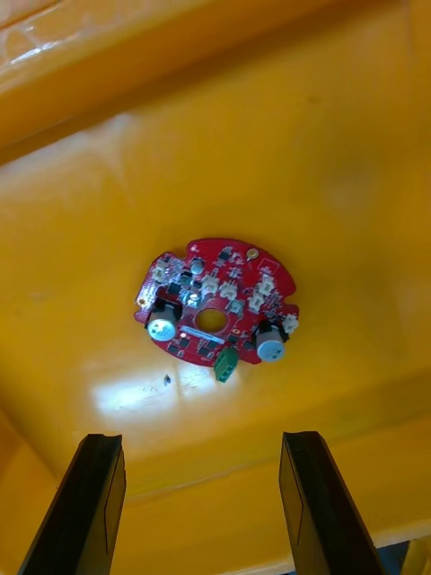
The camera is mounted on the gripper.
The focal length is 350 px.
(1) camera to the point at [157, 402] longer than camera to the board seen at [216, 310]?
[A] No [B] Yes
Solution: [B] Yes
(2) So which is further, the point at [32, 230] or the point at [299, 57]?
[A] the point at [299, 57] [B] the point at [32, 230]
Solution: [B] the point at [32, 230]
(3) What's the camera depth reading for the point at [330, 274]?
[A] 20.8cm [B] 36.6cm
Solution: [A] 20.8cm
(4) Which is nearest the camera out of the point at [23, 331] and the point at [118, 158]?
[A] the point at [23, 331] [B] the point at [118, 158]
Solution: [B] the point at [118, 158]
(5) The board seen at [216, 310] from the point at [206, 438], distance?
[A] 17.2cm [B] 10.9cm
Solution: [B] 10.9cm
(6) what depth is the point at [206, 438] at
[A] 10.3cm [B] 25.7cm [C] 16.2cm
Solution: [B] 25.7cm
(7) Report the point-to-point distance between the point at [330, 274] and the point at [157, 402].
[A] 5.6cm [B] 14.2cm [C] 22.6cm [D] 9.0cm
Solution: [B] 14.2cm
